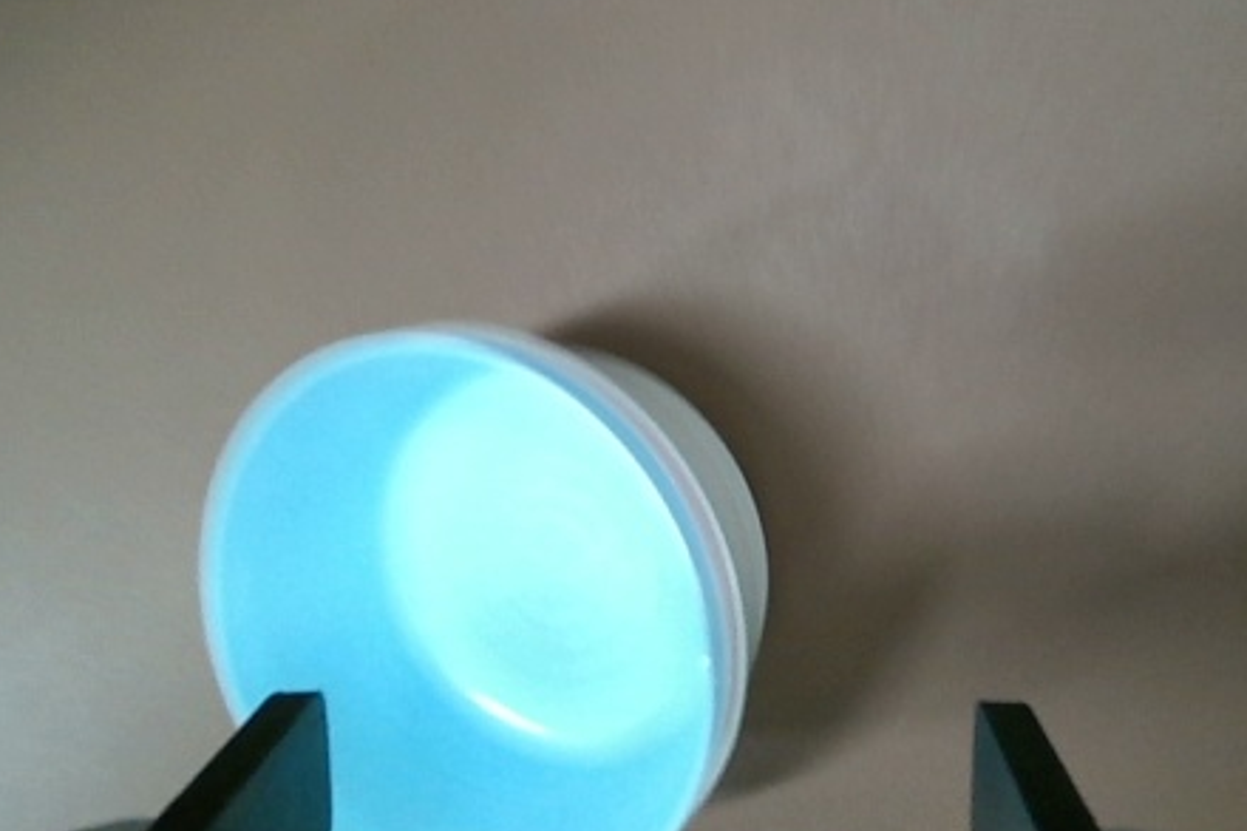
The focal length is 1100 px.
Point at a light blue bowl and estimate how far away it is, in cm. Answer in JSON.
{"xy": [483, 537], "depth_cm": 26.0}
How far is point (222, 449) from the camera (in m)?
0.311
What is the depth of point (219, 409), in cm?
31.0
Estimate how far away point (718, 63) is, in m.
0.244
